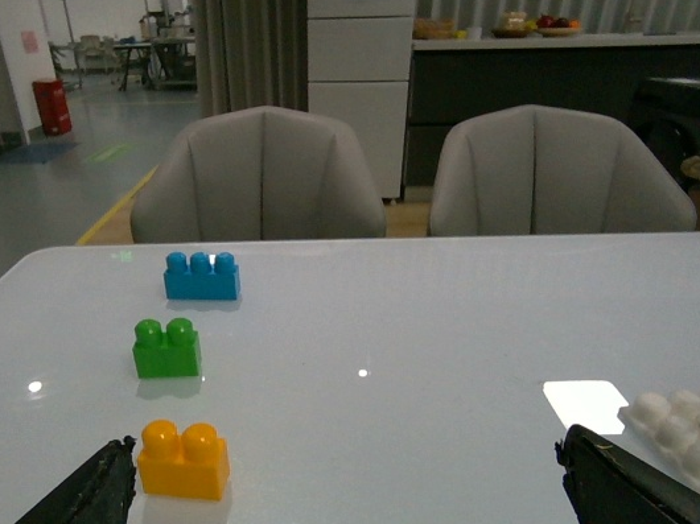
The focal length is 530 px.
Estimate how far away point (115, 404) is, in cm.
52.6
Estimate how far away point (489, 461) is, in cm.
44.3
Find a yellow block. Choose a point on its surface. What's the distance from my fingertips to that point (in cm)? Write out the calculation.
Where the fingertips would meet: at (331, 431), depth: about 10.2 cm
Yellow block: at (184, 459), depth: about 39.4 cm
Forward = object depth - fingertip depth = 39.4 - 10.2 = 29.2 cm
Right of the fingertips: about -8.4 cm
Down from the fingertips: about 8.3 cm
Straight-line distance = sqrt(forward^2 + right^2 + down^2) = sqrt(29.2^2 + (-8.4)^2 + 8.3^2) = 31.5 cm
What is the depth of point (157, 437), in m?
0.388
